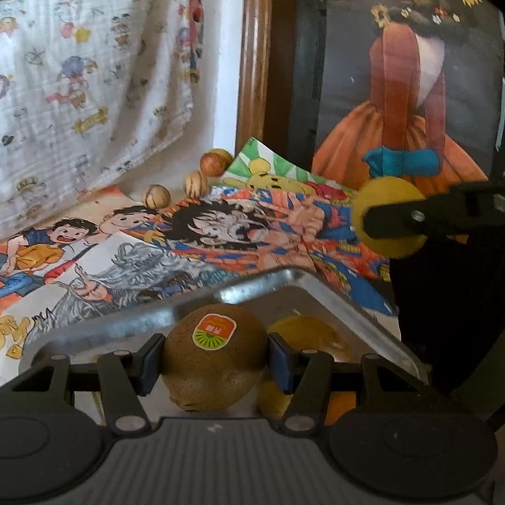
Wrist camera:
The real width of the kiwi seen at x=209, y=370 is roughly 49 millimetres.
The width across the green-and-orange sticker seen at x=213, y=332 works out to 17 millimetres.
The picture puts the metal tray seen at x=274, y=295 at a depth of 295 millimetres.
